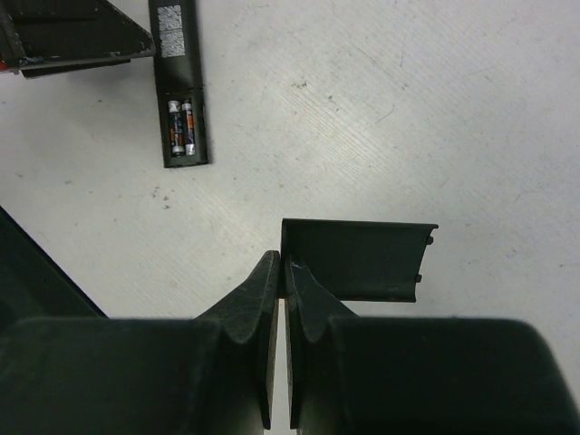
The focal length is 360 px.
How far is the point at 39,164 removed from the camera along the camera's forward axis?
0.33 meters

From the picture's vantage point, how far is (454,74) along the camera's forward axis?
0.27 m

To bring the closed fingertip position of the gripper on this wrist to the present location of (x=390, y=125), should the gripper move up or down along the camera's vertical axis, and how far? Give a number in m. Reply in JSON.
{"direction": "up", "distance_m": 0.089}

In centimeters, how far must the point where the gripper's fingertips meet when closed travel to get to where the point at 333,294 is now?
2.6

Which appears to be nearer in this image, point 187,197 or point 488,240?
point 488,240

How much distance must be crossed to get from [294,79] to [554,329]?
0.893 ft

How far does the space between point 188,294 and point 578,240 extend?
304mm

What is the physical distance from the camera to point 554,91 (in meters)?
0.25

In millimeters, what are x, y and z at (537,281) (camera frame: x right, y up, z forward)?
(184, -48, 260)

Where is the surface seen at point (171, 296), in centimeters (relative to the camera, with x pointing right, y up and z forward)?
(-10.1, -7.0, 30.9)

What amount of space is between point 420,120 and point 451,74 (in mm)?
40

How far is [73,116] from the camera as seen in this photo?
31.9cm

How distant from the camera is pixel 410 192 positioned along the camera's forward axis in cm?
27.3

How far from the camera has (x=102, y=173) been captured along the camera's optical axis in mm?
317

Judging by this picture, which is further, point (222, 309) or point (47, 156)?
point (47, 156)

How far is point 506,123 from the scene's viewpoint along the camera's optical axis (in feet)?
0.85

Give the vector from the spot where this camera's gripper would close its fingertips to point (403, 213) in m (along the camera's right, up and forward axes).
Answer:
(0.092, 0.021, 0.125)

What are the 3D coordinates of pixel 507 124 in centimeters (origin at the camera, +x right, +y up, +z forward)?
(16.2, 6.7, 26.0)

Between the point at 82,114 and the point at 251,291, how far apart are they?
302 millimetres

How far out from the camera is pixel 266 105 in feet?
0.95

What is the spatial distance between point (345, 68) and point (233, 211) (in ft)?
0.48

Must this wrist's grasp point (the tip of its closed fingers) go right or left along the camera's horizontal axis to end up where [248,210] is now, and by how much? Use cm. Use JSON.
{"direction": "left", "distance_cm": 3.0}

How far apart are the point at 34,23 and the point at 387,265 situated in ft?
0.74

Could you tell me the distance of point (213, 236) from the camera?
0.30 m

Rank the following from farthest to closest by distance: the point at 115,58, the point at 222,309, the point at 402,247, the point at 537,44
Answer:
the point at 537,44 > the point at 115,58 > the point at 402,247 > the point at 222,309

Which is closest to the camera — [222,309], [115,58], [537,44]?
[222,309]

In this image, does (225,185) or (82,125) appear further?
(82,125)
